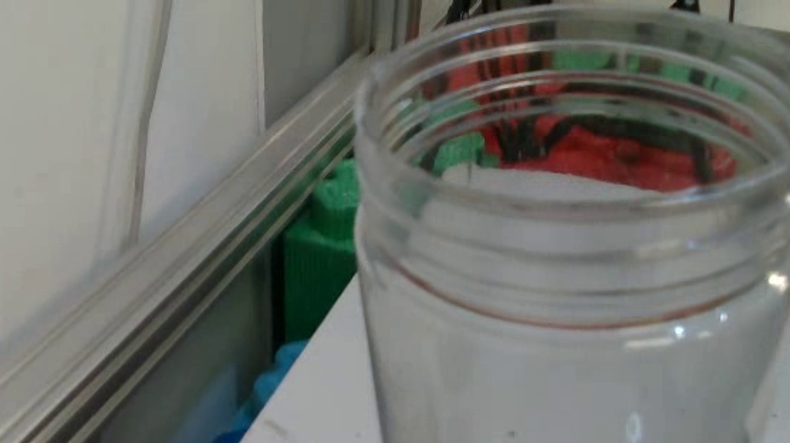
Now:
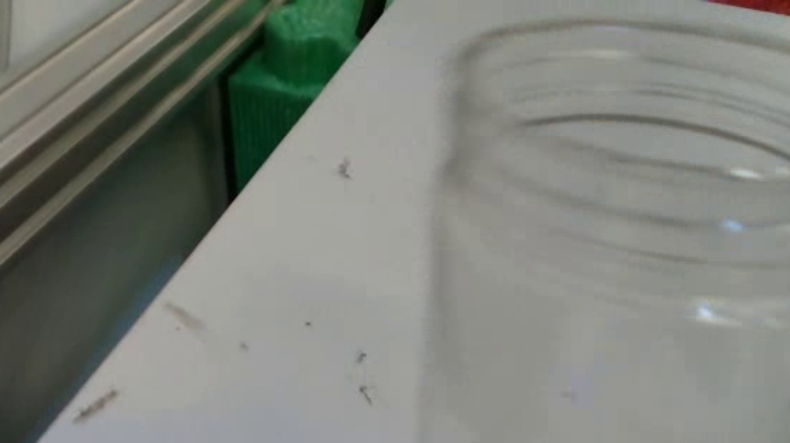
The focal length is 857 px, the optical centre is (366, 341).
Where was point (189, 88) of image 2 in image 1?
[259, 248]
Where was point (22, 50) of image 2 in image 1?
[146, 228]
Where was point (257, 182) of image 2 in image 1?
[320, 332]
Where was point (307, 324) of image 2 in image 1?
[357, 434]
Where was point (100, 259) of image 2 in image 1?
[179, 370]
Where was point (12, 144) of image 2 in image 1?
[147, 301]
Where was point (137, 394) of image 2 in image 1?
out of view
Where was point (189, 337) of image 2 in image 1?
[281, 442]
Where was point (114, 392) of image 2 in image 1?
out of view
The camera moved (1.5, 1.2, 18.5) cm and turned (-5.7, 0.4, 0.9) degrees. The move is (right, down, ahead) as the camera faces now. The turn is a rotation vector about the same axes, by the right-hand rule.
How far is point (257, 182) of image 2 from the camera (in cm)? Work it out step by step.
Same point in image 1: (320, 332)
Lens distortion: small
Corrected for the turn = (320, 332) rotated by (5.7, -0.4, -0.9) degrees = (313, 247)
Shift in y = 247 - 182 = 65 px
Pixels from centre = 247 - 341 = -94 px
Depth = (focal length × move down - pixels from centre × move ahead) / shift = (857 × 1.2 - (-94) × 18.5) / 65 = (1028.4 - (-1739)) / 65 = 2767.4 / 65 = 42.6 cm
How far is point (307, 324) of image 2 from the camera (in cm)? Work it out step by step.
Same point in image 1: (357, 434)
Lens distortion: small
Corrected for the turn = (357, 434) rotated by (5.7, -0.4, -0.9) degrees = (352, 349)
Shift in x = 352 - 307 = 45 px
Pixels from centre = 352 - 366 = -14 px
Depth = (focal length × move right - pixels from centre × move ahead) / shift = (857 × 1.5 - (-14) × 18.5) / 45 = (1285.5 - (-259)) / 45 = 1544.5 / 45 = 34.3 cm
